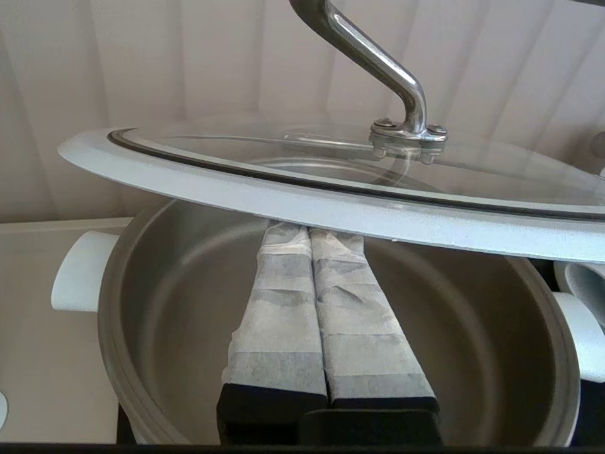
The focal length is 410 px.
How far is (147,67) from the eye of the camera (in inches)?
15.34

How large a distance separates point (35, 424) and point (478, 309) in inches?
14.33

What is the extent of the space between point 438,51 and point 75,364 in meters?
0.463

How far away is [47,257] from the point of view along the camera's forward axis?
41.7 cm

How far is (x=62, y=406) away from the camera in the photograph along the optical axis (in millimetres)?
309

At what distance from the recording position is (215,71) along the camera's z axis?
41.3cm

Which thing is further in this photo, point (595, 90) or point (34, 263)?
point (595, 90)

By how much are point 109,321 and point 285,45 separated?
0.314 m

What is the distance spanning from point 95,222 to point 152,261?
0.151 metres

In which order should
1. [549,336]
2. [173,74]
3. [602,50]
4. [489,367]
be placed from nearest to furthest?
[549,336] < [489,367] < [173,74] < [602,50]

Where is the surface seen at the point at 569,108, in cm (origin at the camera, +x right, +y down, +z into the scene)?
(31.7, -14.1, 51.8)

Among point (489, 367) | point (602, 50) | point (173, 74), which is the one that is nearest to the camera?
point (489, 367)

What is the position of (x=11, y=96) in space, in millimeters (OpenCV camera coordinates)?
(-270, -121, 364)

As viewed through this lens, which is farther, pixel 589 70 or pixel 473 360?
pixel 589 70

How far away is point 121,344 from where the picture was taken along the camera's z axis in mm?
238

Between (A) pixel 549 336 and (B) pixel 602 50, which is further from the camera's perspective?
(B) pixel 602 50

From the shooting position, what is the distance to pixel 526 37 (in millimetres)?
450

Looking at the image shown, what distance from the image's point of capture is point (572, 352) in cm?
27.2

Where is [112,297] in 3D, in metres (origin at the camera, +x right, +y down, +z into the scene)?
(-0.124, 0.046, 0.260)

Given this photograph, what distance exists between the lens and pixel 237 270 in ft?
1.325

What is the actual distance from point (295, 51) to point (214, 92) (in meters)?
0.093

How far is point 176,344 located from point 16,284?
7.55 inches

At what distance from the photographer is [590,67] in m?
0.486
